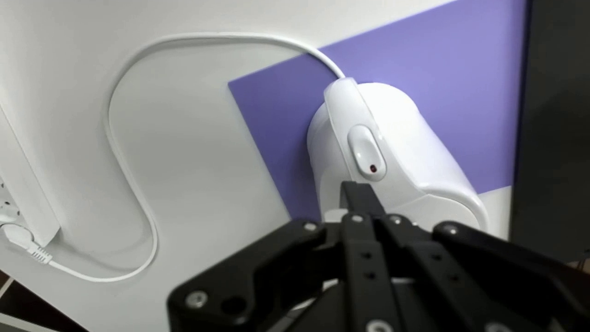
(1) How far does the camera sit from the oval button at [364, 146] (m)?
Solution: ~0.218 m.
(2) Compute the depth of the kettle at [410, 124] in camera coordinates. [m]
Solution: ~0.282 m.
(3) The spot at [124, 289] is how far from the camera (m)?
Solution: ~0.548 m.
